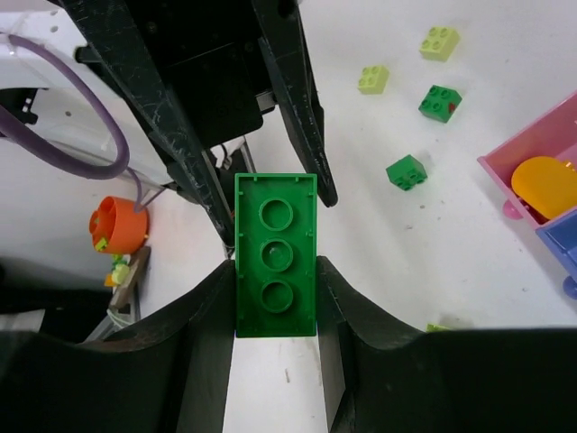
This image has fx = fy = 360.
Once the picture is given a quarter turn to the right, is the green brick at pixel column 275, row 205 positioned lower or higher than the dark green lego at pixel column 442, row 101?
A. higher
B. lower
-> A.
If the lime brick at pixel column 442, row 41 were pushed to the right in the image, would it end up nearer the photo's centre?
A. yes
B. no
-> B.
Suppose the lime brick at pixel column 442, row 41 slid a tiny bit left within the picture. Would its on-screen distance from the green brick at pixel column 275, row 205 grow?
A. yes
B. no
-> B.
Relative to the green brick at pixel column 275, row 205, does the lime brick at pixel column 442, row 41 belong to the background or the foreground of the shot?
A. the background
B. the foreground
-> A.
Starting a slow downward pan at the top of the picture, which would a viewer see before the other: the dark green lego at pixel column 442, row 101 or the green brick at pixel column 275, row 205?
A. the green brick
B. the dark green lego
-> B.
